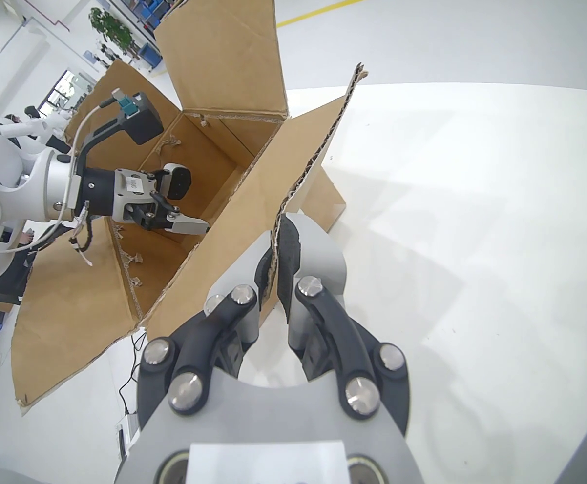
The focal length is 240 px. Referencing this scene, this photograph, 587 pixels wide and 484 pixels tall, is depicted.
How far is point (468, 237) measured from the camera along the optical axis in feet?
0.784

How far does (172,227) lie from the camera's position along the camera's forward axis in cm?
29.0

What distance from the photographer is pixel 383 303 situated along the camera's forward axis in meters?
0.260

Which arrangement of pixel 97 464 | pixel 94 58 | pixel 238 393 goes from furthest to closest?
pixel 94 58
pixel 97 464
pixel 238 393

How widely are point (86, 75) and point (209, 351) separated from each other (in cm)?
749.7

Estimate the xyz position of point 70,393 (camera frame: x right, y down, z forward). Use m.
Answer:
(-1.773, 1.222, 1.671)

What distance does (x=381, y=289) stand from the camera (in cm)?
26.6

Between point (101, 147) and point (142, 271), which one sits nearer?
point (142, 271)

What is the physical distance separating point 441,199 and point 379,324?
0.157m

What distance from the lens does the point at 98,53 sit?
445.8 cm

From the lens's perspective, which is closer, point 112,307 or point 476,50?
point 112,307

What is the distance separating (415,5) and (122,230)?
205.5cm

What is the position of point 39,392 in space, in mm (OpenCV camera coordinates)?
(-214, 128, 170)

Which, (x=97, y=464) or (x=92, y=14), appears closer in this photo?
(x=97, y=464)

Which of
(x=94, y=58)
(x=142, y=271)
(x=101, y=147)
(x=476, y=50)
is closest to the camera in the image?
(x=142, y=271)

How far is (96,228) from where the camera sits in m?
0.327

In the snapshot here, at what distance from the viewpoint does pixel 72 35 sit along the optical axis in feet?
13.490

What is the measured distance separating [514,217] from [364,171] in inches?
7.04

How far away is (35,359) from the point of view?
191 millimetres

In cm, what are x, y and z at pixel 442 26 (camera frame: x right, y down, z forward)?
(81.2, -116.5, 116.4)

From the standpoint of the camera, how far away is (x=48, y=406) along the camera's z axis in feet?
5.964

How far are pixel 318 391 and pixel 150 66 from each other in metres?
6.805

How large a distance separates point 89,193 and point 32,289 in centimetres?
15.5
